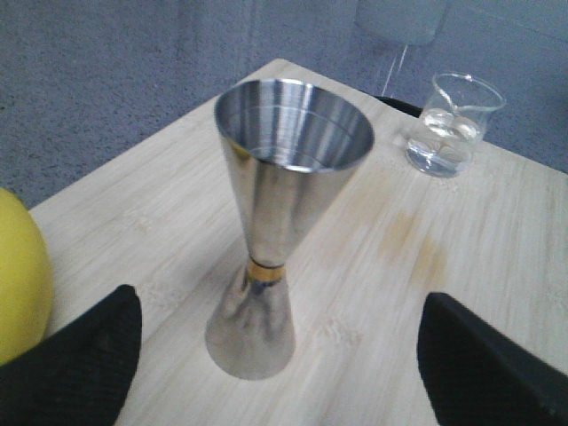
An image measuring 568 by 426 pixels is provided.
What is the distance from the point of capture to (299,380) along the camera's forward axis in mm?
187

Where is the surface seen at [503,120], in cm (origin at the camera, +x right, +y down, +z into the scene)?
(22.7, -7.7, 45.7)

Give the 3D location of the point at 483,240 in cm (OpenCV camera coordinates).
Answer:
(12.6, 2.9, 28.0)

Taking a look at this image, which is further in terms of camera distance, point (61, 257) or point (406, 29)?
point (406, 29)

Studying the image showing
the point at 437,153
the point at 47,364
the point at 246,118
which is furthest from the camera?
the point at 437,153

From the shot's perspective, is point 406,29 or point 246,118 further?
point 406,29

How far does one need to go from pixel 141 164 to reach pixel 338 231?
0.128 metres

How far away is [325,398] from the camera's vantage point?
0.600 feet

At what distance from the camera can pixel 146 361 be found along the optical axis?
180 mm

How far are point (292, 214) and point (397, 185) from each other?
0.637 ft

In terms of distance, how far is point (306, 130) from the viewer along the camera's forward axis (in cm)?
14.7

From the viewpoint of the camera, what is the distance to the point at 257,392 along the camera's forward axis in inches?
7.06

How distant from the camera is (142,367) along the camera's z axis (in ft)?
0.583

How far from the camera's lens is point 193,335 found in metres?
0.193

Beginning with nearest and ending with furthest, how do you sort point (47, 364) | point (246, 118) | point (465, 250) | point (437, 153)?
1. point (47, 364)
2. point (246, 118)
3. point (465, 250)
4. point (437, 153)

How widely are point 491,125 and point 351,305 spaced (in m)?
0.308

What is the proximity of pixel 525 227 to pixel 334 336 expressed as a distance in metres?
0.172

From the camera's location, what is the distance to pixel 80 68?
0.376m

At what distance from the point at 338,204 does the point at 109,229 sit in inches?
5.35

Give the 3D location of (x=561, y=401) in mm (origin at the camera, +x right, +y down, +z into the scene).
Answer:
(43, 32, 68)

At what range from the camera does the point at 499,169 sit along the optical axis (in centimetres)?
34.7

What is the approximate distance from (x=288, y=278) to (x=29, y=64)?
29.5cm

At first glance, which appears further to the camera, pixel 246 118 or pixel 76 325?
pixel 246 118
